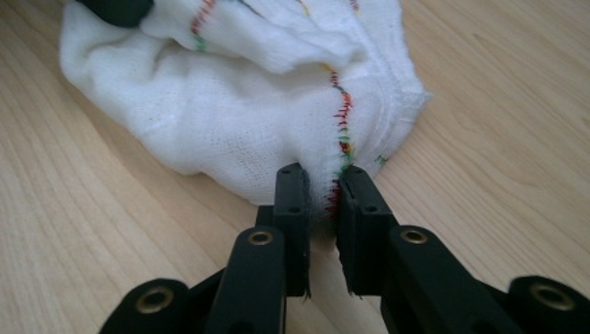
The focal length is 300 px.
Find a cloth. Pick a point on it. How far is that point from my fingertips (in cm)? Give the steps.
Where the fingertips would meet: pixel (318, 184), depth: about 11.2 cm
Cloth: pixel (230, 118), depth: about 9.6 cm
Ahead = object depth - fingertip depth = 9.6 - 11.2 = -1.6 cm
Right of the fingertips: about -2.9 cm
Down from the fingertips: about -2.2 cm
Distance = sqrt(ahead^2 + right^2 + down^2) = sqrt((-1.6)^2 + (-2.9)^2 + (-2.2)^2) = 4.0 cm
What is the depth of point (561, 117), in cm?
16.2
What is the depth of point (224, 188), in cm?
12.3
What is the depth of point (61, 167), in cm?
11.9
